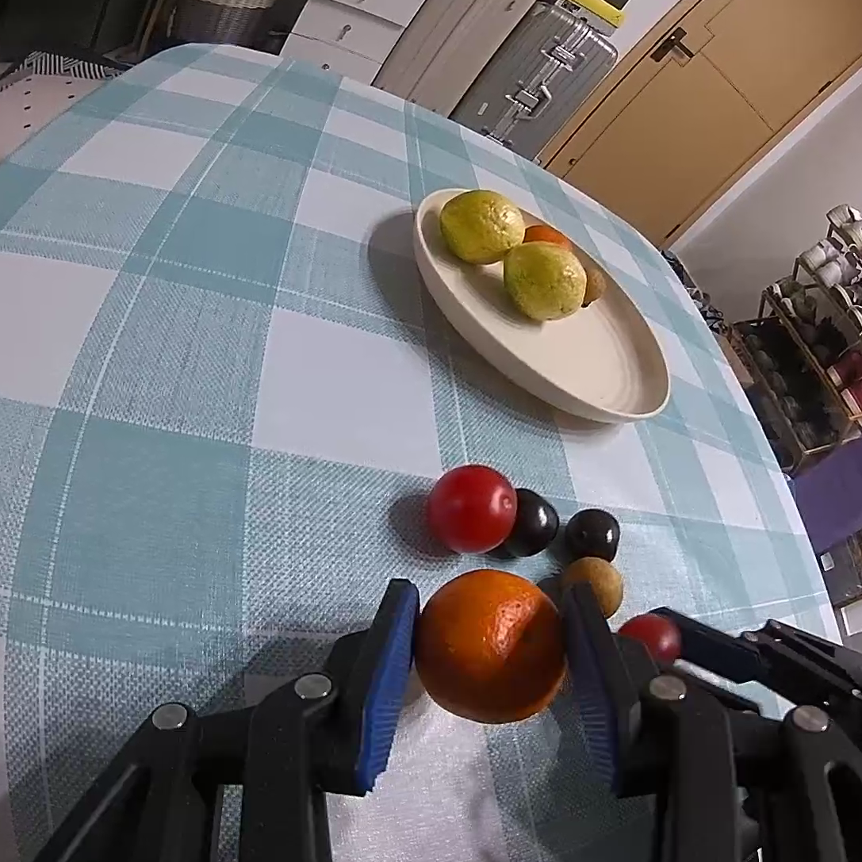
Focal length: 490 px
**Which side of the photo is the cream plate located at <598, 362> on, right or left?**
right

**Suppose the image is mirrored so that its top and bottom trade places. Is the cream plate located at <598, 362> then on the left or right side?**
right

